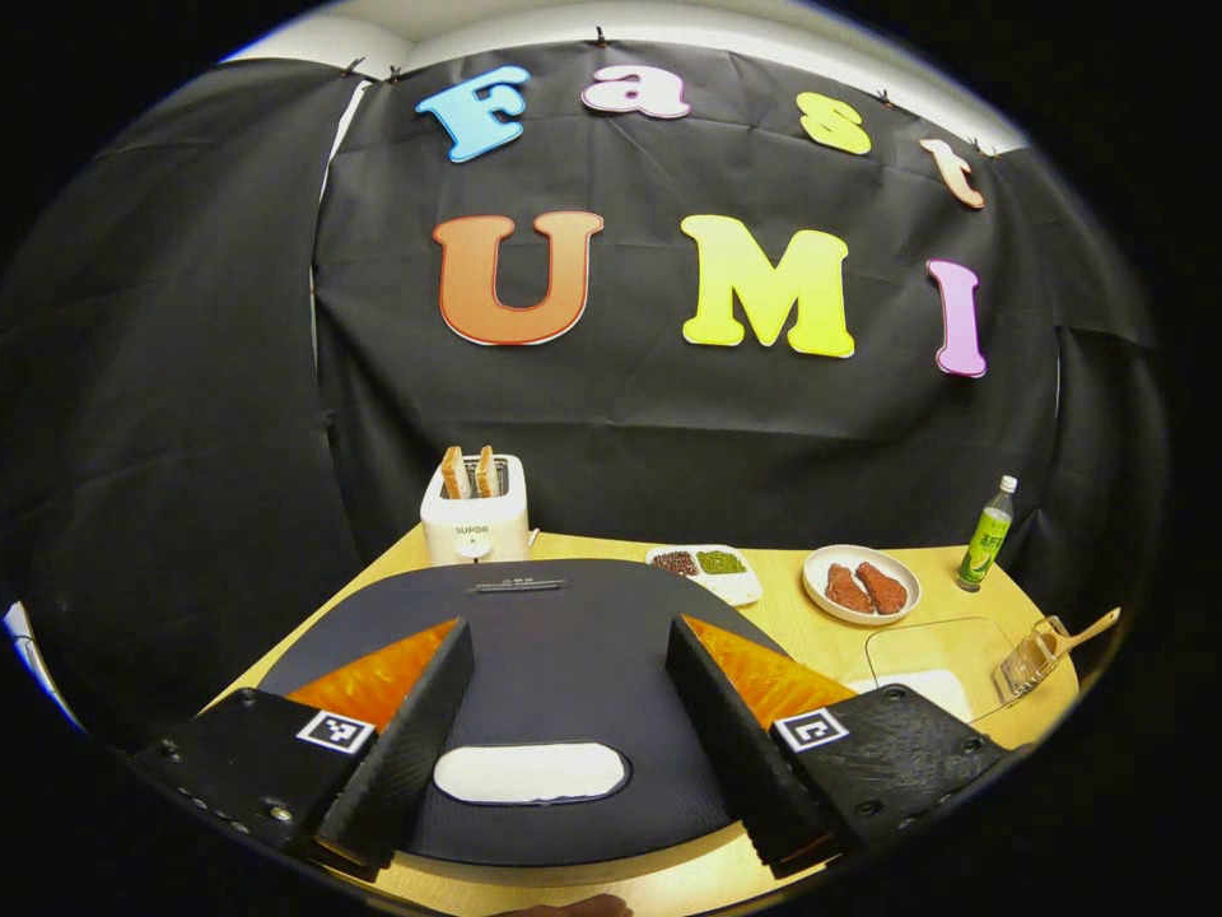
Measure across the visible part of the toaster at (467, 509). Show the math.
Actual size ≈ 12.1 cm
Edges: (420, 513), (525, 506)
Apparent size = √((525 - 420)² + (513 - 506)²) = 105 px
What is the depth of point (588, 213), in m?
0.583
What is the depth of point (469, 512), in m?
0.435
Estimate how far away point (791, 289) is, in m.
0.590
